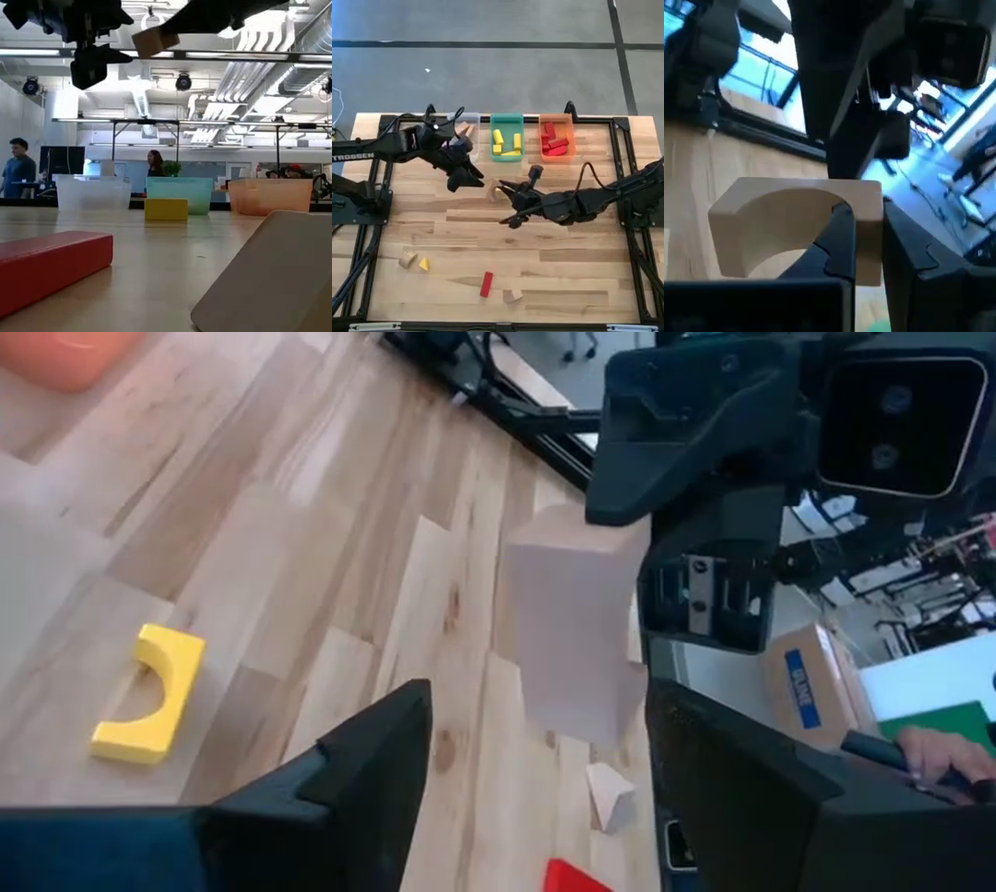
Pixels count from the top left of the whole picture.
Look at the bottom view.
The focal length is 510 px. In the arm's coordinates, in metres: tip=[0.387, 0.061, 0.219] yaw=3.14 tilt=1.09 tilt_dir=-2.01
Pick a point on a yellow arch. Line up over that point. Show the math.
Yellow arch: pixel (178, 692)
Spot straight below the gripper: (242, 842)
Gap right in the picture ≈ -0.054 m
Gap up in the picture ≈ 0.059 m
Picture right, in the arm's axes = (cos(yaw), sin(yaw)) = (cos(3.14), sin(3.14)) = (-1.000, 0.002)
Picture up, in the arm's axes = (-sin(yaw), cos(yaw)) = (-0.002, -1.000)
Move = gap right × picture right + gap up × picture up = -0.054 × (-1.000, 0.002) + 0.059 × (-0.002, -1.000) = (0.054, -0.059) m
New position = tip + move = (0.387, 0.061) + (0.054, -0.059) = (0.441, 0.002) m
Length of the move = √(0.054² + (-0.059)²) = 0.080 m
Already lined up (within 0.02 m)? 0.080 ≥ 0.02, so no
